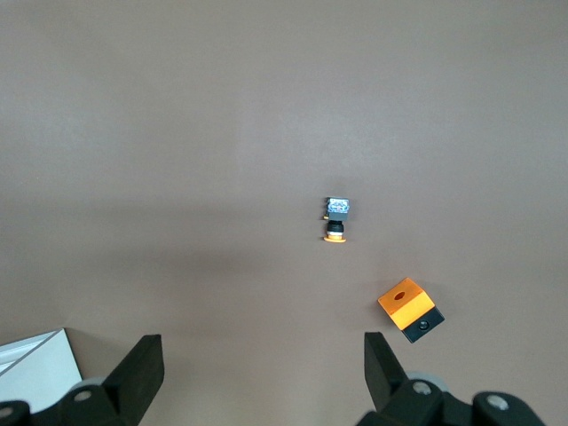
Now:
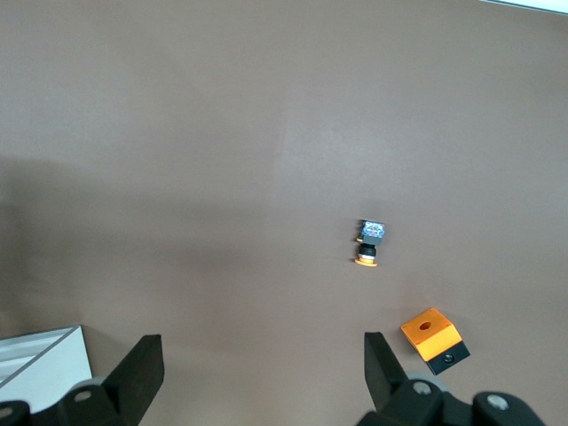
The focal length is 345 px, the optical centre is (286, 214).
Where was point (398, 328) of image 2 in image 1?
[376, 301]
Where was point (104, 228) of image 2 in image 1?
[75, 231]
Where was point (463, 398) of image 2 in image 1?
[447, 363]
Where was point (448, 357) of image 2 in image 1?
[423, 324]
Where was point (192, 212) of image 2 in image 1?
[159, 207]
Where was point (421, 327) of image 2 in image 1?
[395, 298]
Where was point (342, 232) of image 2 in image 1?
[308, 211]
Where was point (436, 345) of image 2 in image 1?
[410, 313]
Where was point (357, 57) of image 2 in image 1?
[304, 35]
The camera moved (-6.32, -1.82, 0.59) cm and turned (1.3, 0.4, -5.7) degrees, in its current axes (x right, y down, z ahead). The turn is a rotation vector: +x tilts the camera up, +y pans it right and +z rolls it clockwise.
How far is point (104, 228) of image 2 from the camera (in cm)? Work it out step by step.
Match in image 1: (75, 231)
Lens distortion: small
Corrected for the turn = (75, 231) rotated by (-1.3, -0.4, 5.7) degrees = (70, 218)
Disparity in x = 70 - 104 = -34 px
Pixels from centre = 70 - 286 = -216 px
Depth = (focal length × move right - pixels from centre × move ahead) / disparity = (345 × (-6.32) - (-216) × 0.59) / (-34) = (-2180.4 - (-127.44)) / (-34) = -2052.96 / (-34) = 60.4 cm
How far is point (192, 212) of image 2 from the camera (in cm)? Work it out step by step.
Match in image 1: (159, 207)
Lens distortion: small
Corrected for the turn = (159, 207) rotated by (-1.3, -0.4, 5.7) degrees = (157, 202)
Disparity in x = 157 - 192 = -35 px
Pixels from centre = 157 - 286 = -129 px
Depth = (focal length × move right - pixels from centre × move ahead) / disparity = (345 × (-6.32) - (-129) × 0.59) / (-35) = (-2180.4 - (-76.11)) / (-35) = -2104.29 / (-35) = 60.1 cm
